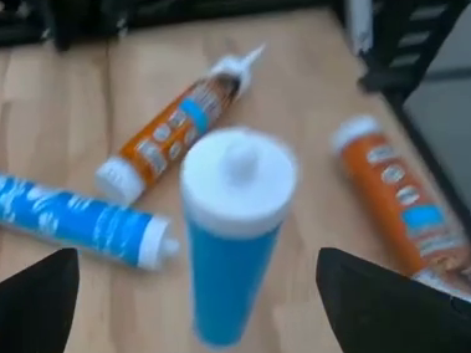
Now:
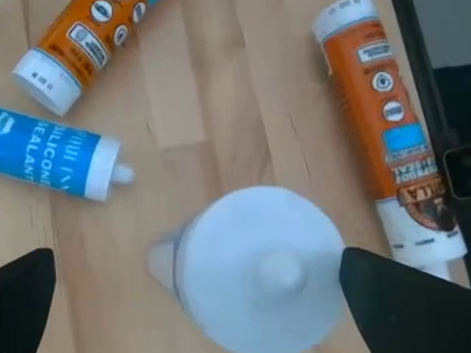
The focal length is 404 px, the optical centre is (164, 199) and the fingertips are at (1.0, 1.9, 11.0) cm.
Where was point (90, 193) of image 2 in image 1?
[142, 259]
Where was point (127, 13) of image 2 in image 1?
[180, 136]
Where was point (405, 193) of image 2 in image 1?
[434, 266]
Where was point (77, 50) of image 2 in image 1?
[142, 157]
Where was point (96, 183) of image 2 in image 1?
[147, 249]
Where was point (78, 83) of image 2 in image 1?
[142, 181]
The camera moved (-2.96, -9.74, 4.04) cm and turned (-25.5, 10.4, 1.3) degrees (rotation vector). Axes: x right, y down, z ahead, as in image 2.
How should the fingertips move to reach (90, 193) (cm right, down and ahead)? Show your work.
Match in image 1: (142, 259)
Lens distortion: small
Corrected for the turn = (142, 259) rotated by (25.5, -10.4, -1.3) degrees = (63, 75)
Disparity in y = 75 − 193 = -118 px
Pixels from centre = 75 − 199 = -124 px
Depth = (focal length × move down − pixels from centre × move ahead) ÷ disparity = (404 × (-9.74) − (-124) × 4.04) ÷ (-118) = (-3934.96 − (-500.96)) ÷ (-118) = -3434 ÷ (-118) = 29.1 cm
Right of the camera = (x − centre x) × depth ÷ focal length = (90 − 164) × 29.1 ÷ 404 = -5.3 cm
Down from the camera = (y − centre y) × depth ÷ focal length = (193 − 199) × 29.1 ÷ 404 = -0.4 cm
Offset = (right, down, depth) − fingertips = (-5.3, -0.4, 29.1) − (1.0, 1.9, 11.0) = (-6.3, -2.3, 18.1) cm
If I closed now, would that point be between the fingertips? no
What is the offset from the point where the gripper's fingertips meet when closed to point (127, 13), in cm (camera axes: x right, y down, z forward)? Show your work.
Match in image 1: (180, 136)
Lens distortion: small
Corrected for the turn = (180, 136) rotated by (25.5, -10.4, -1.3) degrees = (97, -79)
Disparity in y = -79 − 13 = -92 px
Pixels from centre = -79 − 199 = -278 px
Depth = (focal length × move down − pixels from centre × move ahead) ÷ disparity = (404 × (-9.74) − (-278) × 4.04) ÷ (-92) = (-3934.96 − (-1123.12)) ÷ (-92) = -2811.84 ÷ (-92) = 30.6 cm
Right of the camera ≈ -2.9 cm
Down from the camera ≈ -14.2 cm
Offset = (right, down, depth) − fingertips = (-2.9, -14.2, 30.6) − (1.0, 1.9, 11.0) = (-3.9, -16.1, 19.6) cm
If I closed now, would that point be between the fingertips? no
